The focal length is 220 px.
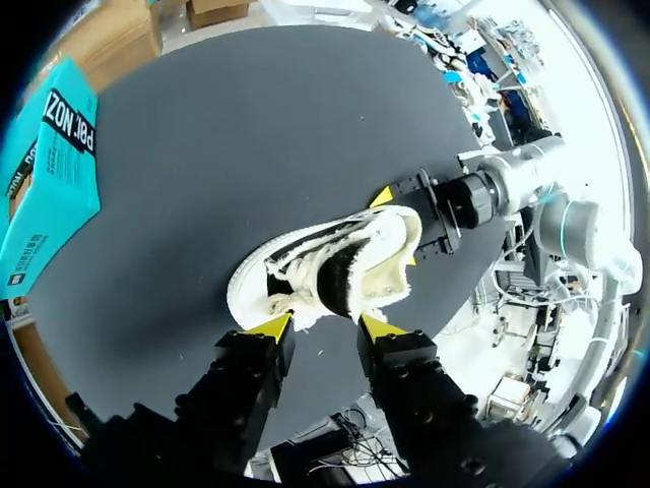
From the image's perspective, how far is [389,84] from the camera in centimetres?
34.7

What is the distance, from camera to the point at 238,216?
0.806 ft

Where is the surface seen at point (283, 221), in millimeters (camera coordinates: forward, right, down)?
(266, -54, -23)

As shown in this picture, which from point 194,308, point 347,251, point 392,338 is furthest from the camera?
point 194,308

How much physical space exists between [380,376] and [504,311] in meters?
2.972

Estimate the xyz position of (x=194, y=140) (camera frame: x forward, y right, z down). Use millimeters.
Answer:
(225, -177, -131)

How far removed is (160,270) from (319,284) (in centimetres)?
20.0

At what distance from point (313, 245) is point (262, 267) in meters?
0.058

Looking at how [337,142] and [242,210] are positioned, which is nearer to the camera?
[242,210]

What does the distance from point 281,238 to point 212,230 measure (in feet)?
0.285

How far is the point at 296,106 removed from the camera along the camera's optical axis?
276 millimetres

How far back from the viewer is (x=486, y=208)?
200 mm

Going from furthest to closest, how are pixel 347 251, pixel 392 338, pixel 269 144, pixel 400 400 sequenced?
pixel 269 144 > pixel 347 251 > pixel 392 338 > pixel 400 400

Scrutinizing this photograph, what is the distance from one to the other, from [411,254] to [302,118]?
0.250m

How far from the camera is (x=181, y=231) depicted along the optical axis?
21.8 cm

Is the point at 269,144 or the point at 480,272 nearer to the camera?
the point at 269,144

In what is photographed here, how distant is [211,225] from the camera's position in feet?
0.765

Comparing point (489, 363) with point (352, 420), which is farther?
point (489, 363)

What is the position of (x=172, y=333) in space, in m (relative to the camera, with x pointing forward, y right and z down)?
(0.203, -0.199, 0.122)

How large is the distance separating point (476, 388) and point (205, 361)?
325.0cm

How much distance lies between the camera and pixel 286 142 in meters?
0.271

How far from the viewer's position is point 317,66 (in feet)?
0.954

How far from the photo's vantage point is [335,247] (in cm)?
19.4
